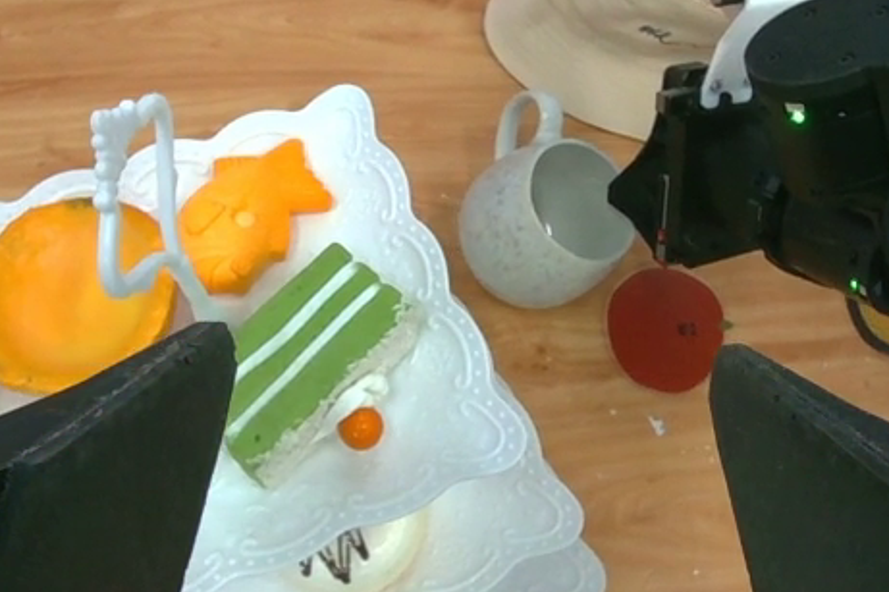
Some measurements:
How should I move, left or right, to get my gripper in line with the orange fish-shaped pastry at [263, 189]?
left
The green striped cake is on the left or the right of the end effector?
left
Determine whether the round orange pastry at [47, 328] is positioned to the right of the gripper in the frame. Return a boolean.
false
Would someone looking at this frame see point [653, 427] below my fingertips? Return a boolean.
true
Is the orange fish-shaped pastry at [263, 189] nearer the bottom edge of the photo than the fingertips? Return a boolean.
false
